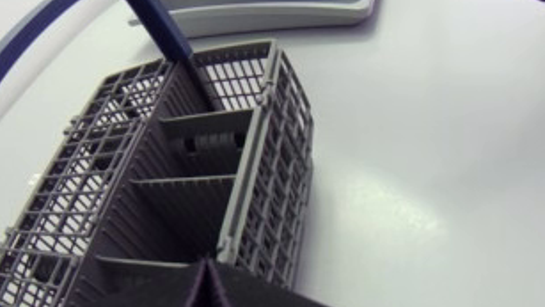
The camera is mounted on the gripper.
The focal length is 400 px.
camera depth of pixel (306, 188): 0.274 m.
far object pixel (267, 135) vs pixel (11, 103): Pixel (11, 103).
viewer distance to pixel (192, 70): 0.284 m.
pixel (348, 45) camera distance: 0.439 m.
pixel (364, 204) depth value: 0.295 m.
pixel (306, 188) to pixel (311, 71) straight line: 0.188 m.
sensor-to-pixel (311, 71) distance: 0.425 m.
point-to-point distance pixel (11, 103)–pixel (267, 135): 0.699 m.
